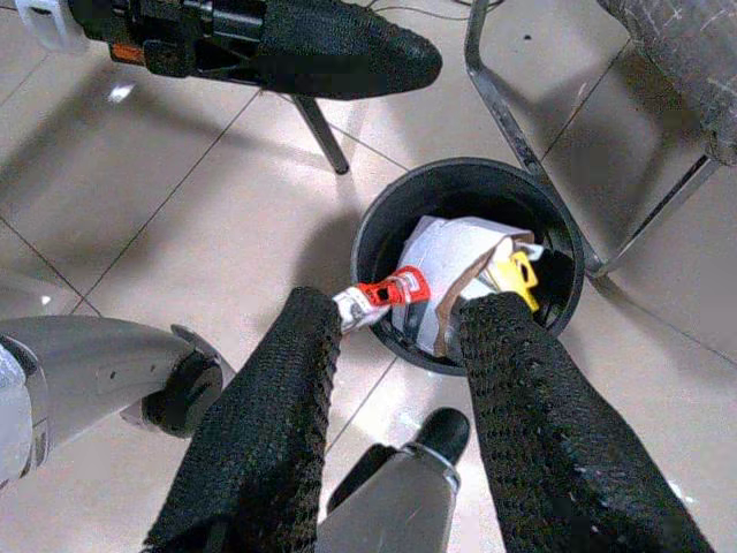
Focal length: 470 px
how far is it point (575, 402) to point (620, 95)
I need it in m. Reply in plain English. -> The actual distance between point (575, 402) and point (620, 95) is close to 0.855 meters.
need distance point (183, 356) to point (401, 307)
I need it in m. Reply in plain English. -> Point (183, 356) and point (401, 307) are 0.258 meters apart.
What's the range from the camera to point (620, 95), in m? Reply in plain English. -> The camera is separated from point (620, 95) by 0.765 meters.
